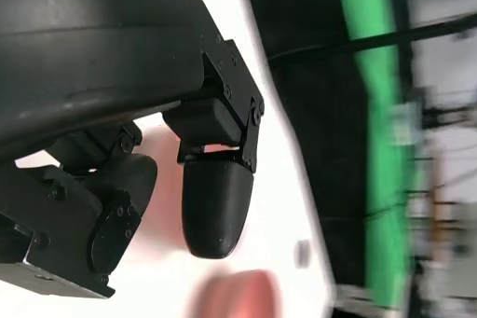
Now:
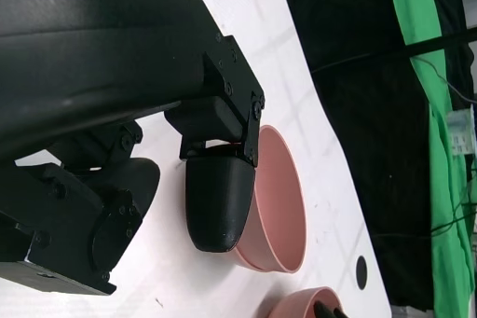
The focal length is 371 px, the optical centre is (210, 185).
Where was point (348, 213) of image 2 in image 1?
[292, 198]
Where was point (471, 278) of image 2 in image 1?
[401, 259]
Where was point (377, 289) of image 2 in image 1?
[318, 268]
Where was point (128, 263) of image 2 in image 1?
hidden
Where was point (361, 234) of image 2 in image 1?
[304, 218]
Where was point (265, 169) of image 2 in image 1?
hidden
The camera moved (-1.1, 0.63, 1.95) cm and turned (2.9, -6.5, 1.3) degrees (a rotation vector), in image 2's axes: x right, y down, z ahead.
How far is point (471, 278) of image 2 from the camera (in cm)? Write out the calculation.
Match in image 1: (401, 259)
Lens distortion: small
Corrected for the turn = (401, 259) rotated by (-2.9, 6.5, -1.3) degrees = (463, 279)
Parallax in x = 463 − 471 = -8 px, too small to triangulate
Depth by eye ≈ 109.2 cm
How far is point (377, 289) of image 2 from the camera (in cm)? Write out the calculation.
Match in image 1: (318, 268)
Lens distortion: small
Corrected for the turn = (318, 268) rotated by (-2.9, 6.5, -1.3) degrees = (369, 289)
Parallax in x = 369 − 377 = -8 px, too small to triangulate
Depth by eye ≈ 70.4 cm
